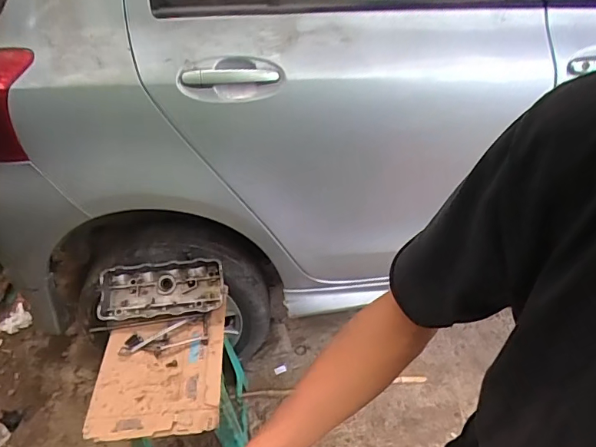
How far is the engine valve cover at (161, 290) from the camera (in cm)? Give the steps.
Edges: (99, 297), (225, 285)
Physical size: about 34.6 cm
Apparent size = sqrt((225 - 99)^2 + (297 - 285)^2) = 127 px
Focal length: about 460 px
Depth = focal length * physical size / apparent size = 460 * 34.6 / 127 = 125.3 cm
